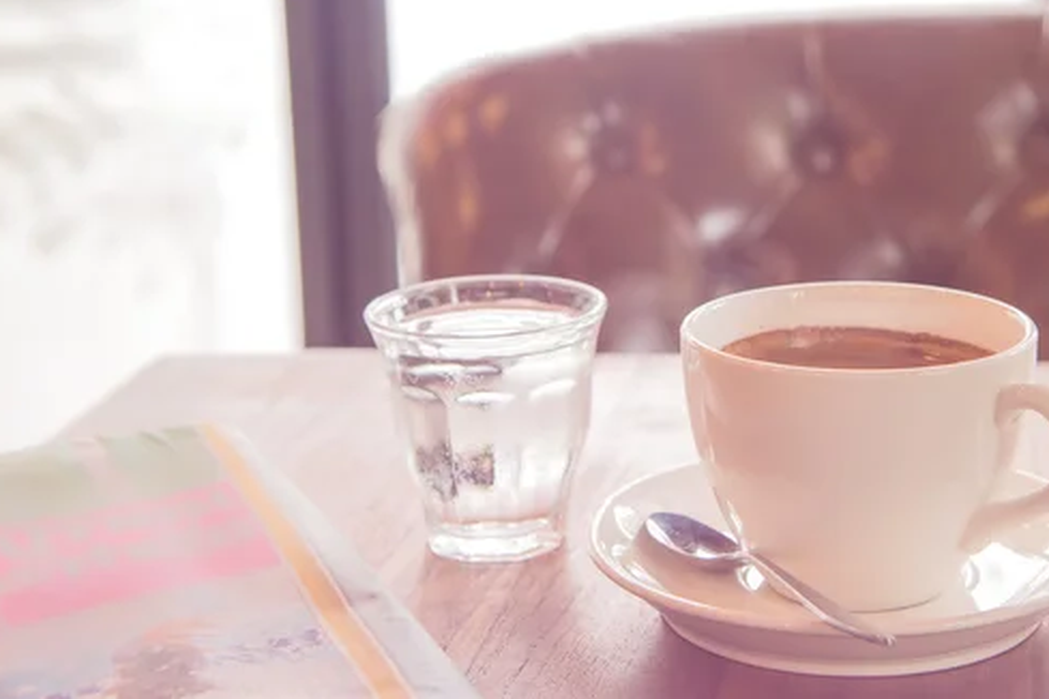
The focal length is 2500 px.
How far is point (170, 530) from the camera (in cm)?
77.5
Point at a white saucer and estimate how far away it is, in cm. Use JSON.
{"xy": [818, 648], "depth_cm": 68.0}
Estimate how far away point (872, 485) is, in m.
0.68
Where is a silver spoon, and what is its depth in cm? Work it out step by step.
Pixel: (736, 556)
Edges: (648, 517), (893, 642)
Size in the image = sqrt((893 - 648)^2 + (642 - 517)^2) = 275 px
Actual size: about 8.0 cm
Distance from the camera = focal length * actual size / size in the image = 2500 * 8.0 / 275 = 72.7 cm
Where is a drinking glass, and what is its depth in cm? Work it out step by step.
Pixel: (490, 404)
Edges: (485, 277), (496, 558)
Size in the image = sqrt((496 - 485)^2 + (558 - 277)^2) = 281 px
Actual size: about 8.9 cm
Distance from the camera = focal length * actual size / size in the image = 2500 * 8.9 / 281 = 79.2 cm
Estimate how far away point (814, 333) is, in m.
0.75
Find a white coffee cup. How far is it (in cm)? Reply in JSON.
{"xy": [869, 436], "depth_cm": 67.6}
